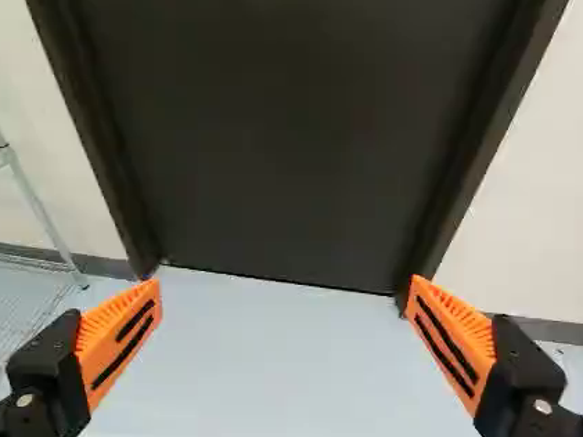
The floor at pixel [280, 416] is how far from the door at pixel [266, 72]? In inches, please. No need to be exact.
33 inches
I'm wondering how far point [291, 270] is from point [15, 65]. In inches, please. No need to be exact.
36 inches
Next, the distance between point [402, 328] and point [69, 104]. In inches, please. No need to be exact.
42 inches
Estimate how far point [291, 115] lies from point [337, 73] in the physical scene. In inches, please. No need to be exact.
5 inches
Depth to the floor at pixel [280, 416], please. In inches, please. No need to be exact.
34 inches
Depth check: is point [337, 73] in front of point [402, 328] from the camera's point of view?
yes
